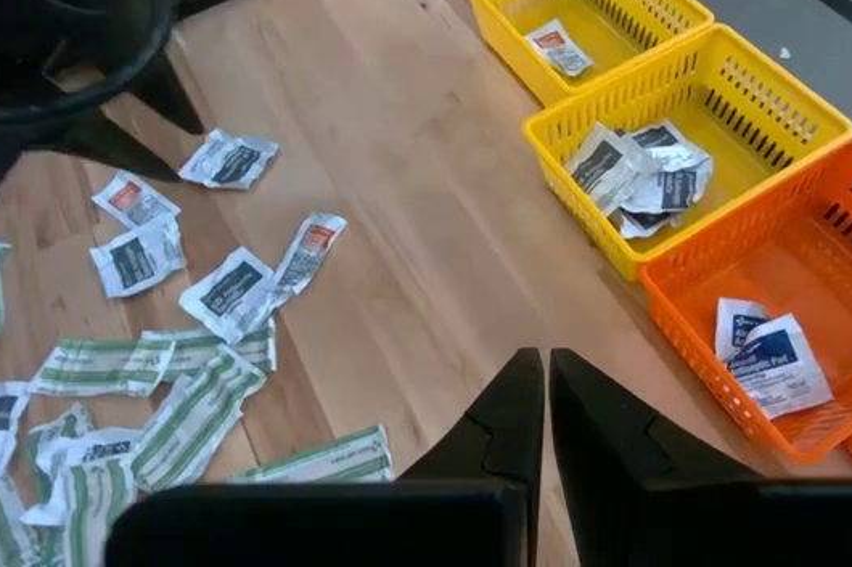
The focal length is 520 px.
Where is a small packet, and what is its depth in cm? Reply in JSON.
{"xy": [135, 261], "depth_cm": 34.8}
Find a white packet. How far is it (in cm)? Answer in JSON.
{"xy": [225, 166], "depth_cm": 37.9}
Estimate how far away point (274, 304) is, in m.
0.325
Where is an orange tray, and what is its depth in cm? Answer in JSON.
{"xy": [843, 248], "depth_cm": 31.1}
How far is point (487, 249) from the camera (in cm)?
33.4
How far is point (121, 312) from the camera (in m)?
0.332
